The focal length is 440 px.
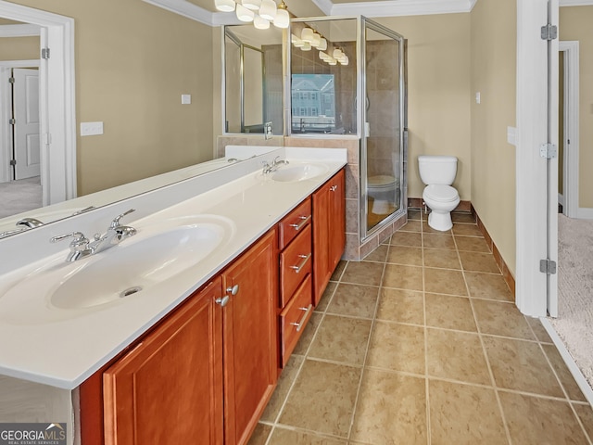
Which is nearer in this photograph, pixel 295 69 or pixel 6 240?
pixel 6 240

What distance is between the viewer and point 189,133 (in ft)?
6.58

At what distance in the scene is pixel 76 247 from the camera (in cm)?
128

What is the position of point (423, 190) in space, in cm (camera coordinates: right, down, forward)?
(147, -37, 504)

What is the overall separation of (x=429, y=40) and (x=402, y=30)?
0.34 meters

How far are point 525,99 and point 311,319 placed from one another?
1747mm

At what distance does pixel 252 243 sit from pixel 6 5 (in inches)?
37.1

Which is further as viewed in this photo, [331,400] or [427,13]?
[427,13]

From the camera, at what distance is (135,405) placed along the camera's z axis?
2.84 ft

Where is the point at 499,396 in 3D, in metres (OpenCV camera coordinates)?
(0.87, 0.74, 1.87)

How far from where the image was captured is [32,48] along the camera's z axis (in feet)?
3.77

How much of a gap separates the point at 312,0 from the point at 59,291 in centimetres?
415

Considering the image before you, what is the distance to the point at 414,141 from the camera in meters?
5.32

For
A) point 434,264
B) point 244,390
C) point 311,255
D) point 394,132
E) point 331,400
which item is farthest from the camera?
point 394,132

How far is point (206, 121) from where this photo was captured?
2131 mm

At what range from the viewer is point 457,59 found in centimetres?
506

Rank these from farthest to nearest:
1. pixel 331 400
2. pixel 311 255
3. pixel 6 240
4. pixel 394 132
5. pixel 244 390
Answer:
1. pixel 394 132
2. pixel 311 255
3. pixel 331 400
4. pixel 244 390
5. pixel 6 240

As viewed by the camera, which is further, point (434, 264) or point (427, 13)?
point (427, 13)

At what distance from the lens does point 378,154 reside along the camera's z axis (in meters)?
4.15

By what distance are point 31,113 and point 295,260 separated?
4.09 ft

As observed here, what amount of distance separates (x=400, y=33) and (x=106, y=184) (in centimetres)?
461

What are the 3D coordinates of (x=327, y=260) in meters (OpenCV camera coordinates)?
(0.21, 0.26, 2.92)

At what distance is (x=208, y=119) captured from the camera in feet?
7.07
